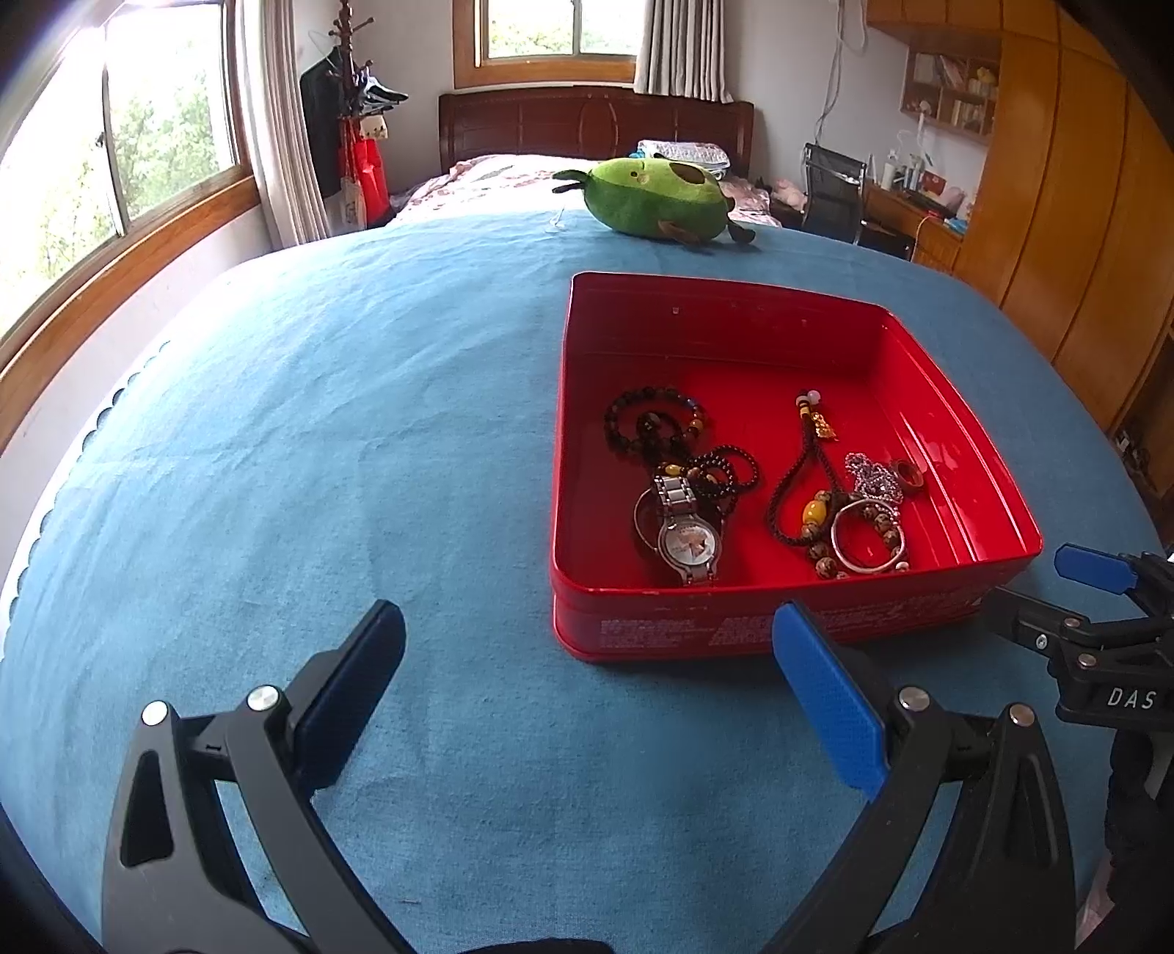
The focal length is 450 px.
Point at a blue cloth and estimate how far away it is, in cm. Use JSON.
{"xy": [340, 428], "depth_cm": 27.4}
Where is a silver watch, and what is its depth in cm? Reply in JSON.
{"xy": [687, 541], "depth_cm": 20.5}
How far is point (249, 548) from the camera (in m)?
0.209
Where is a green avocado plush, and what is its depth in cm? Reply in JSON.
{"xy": [637, 197], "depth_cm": 45.3}
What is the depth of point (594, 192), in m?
0.466
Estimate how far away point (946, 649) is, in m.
0.179
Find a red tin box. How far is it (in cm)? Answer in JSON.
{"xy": [739, 346], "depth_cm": 31.6}
